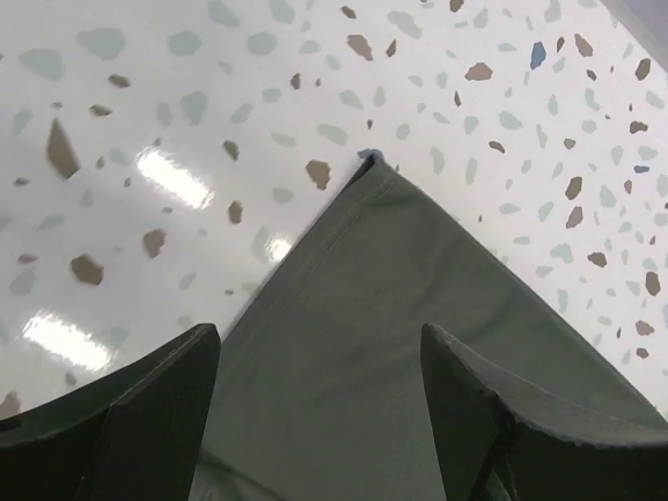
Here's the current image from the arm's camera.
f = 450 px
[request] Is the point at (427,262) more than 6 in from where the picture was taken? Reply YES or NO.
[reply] YES.
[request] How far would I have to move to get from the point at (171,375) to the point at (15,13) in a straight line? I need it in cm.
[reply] 24.7 cm.
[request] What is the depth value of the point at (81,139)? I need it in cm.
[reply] 25.4 cm.
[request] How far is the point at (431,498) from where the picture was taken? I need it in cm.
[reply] 31.6 cm.
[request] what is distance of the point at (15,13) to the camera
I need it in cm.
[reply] 24.5 cm.
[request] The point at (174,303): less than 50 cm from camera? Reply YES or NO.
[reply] YES.
